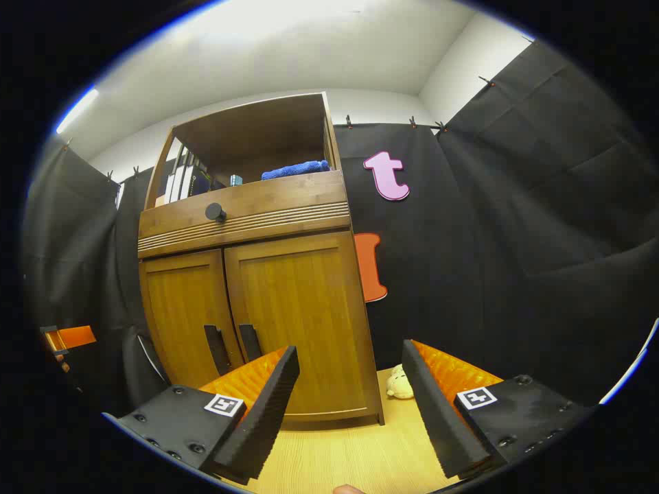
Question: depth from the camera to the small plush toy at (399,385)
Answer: Its depth is about 56.1cm.

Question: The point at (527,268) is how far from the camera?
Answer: It's 62.0cm away.

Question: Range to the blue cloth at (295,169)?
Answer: Depth: 52.0cm.

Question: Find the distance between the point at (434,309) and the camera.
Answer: Depth: 89.3cm.

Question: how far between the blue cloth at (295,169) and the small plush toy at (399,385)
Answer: Approximately 80.1cm.

